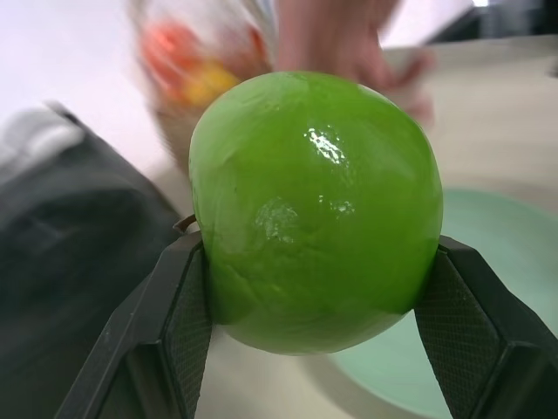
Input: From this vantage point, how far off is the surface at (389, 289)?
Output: approximately 0.074 meters
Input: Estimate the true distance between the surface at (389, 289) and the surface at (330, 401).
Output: approximately 0.173 meters
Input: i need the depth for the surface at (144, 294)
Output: approximately 0.067 meters
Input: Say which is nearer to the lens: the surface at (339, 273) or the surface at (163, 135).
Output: the surface at (339, 273)
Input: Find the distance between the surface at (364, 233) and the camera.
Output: approximately 0.069 meters
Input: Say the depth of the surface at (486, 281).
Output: approximately 0.070 meters
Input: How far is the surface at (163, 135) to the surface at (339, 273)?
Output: approximately 0.478 meters
